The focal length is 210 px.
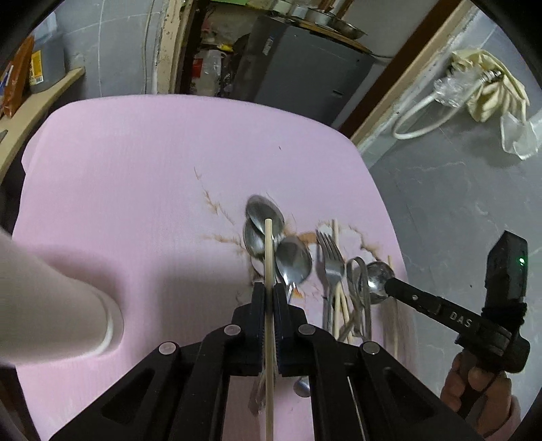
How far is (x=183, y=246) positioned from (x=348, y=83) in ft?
3.629

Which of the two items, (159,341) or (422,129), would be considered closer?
(159,341)

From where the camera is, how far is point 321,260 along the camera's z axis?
0.236 metres

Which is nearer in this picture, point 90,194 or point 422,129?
point 90,194

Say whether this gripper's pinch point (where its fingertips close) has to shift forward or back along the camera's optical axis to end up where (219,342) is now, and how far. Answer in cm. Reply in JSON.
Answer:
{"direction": "back", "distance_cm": 6.0}

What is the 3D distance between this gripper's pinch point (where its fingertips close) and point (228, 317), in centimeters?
7.0

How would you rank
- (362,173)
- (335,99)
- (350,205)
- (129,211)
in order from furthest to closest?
(335,99), (362,173), (350,205), (129,211)

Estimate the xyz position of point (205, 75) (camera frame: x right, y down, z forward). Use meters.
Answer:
(-0.410, -1.051, 1.021)

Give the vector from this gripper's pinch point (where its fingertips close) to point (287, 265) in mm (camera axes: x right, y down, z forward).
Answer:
(20, -5, 80)

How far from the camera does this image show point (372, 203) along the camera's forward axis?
311 millimetres

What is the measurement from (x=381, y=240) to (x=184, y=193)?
0.916 feet

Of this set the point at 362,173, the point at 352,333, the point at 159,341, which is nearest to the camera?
the point at 159,341

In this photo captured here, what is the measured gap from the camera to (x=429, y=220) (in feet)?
1.855

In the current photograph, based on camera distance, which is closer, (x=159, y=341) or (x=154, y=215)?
(x=159, y=341)

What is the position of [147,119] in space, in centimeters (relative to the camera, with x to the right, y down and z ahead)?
(-16.8, -16.4, 22.3)

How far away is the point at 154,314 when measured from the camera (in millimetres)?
153

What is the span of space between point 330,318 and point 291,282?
60mm

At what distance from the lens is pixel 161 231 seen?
0.605 ft

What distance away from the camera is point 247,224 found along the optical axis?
0.713 ft

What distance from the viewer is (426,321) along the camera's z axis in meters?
0.540

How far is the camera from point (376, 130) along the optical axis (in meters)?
0.638

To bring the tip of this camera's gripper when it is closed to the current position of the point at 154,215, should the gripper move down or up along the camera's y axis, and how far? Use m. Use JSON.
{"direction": "up", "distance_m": 0.056}

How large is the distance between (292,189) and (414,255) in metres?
0.639

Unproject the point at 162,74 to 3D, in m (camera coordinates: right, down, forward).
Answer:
(-0.269, -0.413, 0.360)

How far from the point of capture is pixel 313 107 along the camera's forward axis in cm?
93.5

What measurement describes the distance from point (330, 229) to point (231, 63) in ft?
4.810

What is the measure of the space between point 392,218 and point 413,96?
487 mm
